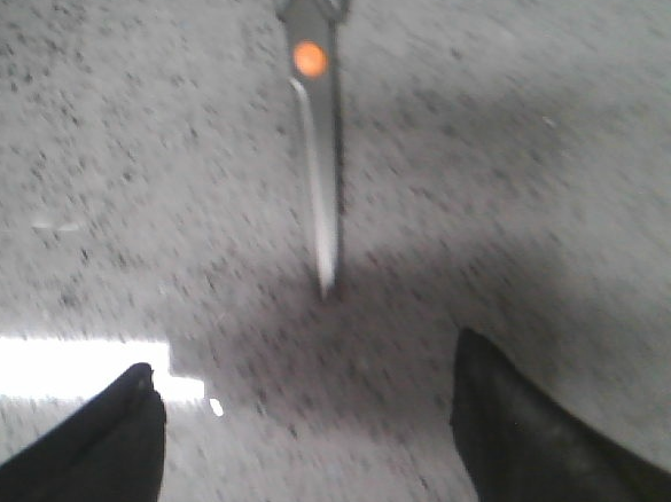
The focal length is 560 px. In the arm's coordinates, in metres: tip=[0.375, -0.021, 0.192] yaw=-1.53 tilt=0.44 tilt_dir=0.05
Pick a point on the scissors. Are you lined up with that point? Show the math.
Scissors: at (310, 8)
Going straight down, the gripper lands at: (314, 354)
Offset right in the picture ~ 0.001 m
Offset up in the picture ~ 0.119 m
Picture right, in the arm's axes = (cos(yaw), sin(yaw)) = (cos(-1.53), sin(-1.53)) = (0.041, -0.999)
Picture up, in the arm's axes = (-sin(yaw), cos(yaw)) = (0.999, 0.041)
Move = offset right * picture right + offset up * picture up = 0.001 * (0.041, -0.999) + 0.119 * (0.999, 0.041) = (0.119, 0.004) m
Goal = tip + move = (0.375, -0.021) + (0.119, 0.004) = (0.494, -0.017) m
Distance to move = sqrt(0.119**2 + 0.004**2) = 0.119 m
Lined up (within 0.02 m)? 0.119 >= 0.02, so no
